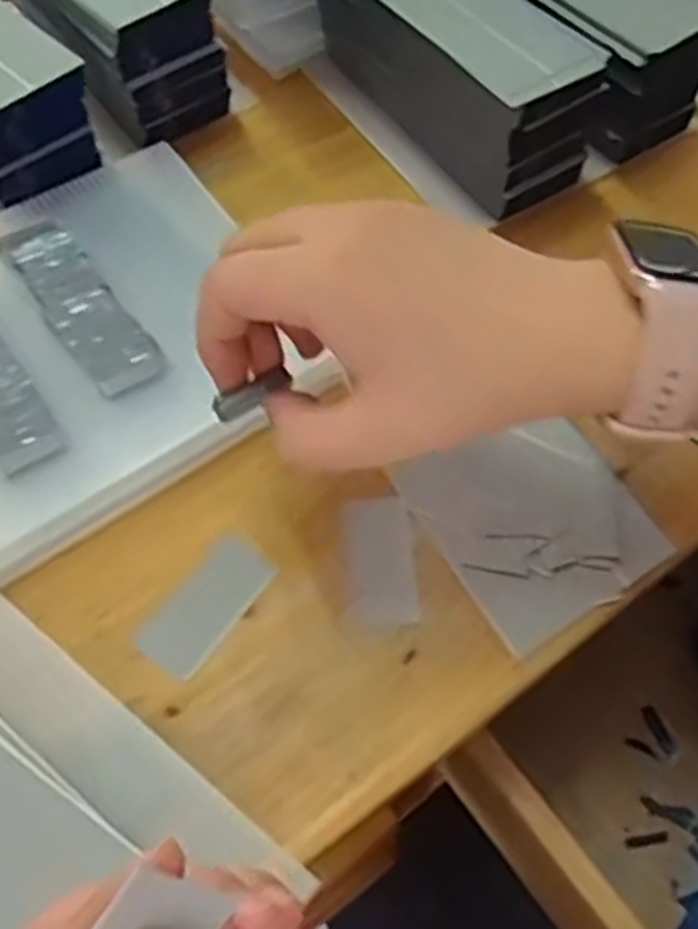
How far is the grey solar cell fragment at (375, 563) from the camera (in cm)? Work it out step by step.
Edge pixels: (374, 498), (386, 629)
True size ≈ 5.0 cm
Apparent size = √((386 - 374)² + (629 - 498)²) = 132 px
Focal length ≈ 910 px
Distance from the camera = focal length × true size / apparent size = 910 × 5.0 / 132 = 34.5 cm
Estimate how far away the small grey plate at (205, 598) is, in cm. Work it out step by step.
Edge pixels: (259, 549), (154, 664)
True size ≈ 5.7 cm
Apparent size = √((259 - 154)² + (664 - 549)²) = 156 px
Distance from the camera = focal length × true size / apparent size = 910 × 5.7 / 156 = 33.2 cm
